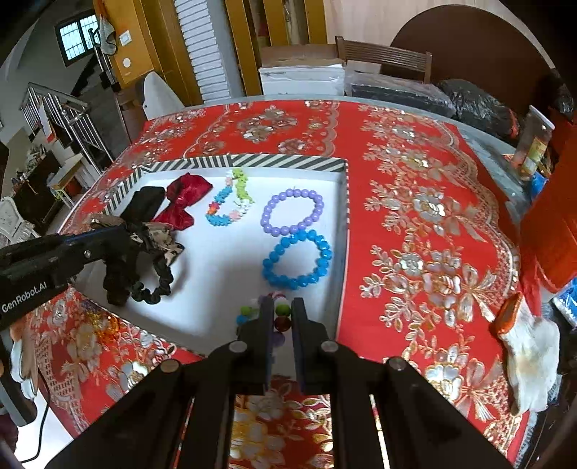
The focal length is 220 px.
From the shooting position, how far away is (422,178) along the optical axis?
25.5 centimetres

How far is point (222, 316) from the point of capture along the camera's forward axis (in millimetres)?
185

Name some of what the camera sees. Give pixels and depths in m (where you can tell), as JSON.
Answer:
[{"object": "black scrunchie", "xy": [144, 278]}, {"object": "tray", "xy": [252, 161], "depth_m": 0.265}]

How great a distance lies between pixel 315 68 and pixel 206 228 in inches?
22.17

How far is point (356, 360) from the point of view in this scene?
0.067 m

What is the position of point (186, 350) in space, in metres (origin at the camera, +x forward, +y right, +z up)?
(0.152, -0.073, -0.083)

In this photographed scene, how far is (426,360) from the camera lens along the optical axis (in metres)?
0.137

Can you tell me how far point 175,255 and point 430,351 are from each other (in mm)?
267

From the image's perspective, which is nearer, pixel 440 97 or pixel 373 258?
pixel 373 258

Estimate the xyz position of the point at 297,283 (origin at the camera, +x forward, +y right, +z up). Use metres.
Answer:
(0.190, 0.016, -0.032)

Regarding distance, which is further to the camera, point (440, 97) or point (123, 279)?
point (440, 97)

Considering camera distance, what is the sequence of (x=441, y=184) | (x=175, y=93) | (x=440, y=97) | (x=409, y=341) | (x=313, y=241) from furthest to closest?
1. (x=175, y=93)
2. (x=440, y=97)
3. (x=441, y=184)
4. (x=313, y=241)
5. (x=409, y=341)

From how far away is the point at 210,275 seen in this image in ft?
0.689

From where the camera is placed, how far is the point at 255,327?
93mm

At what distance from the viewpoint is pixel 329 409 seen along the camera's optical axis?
0.431 ft

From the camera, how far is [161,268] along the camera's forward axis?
15.5 centimetres

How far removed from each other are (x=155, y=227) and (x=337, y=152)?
0.268 meters

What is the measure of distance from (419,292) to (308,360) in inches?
6.11
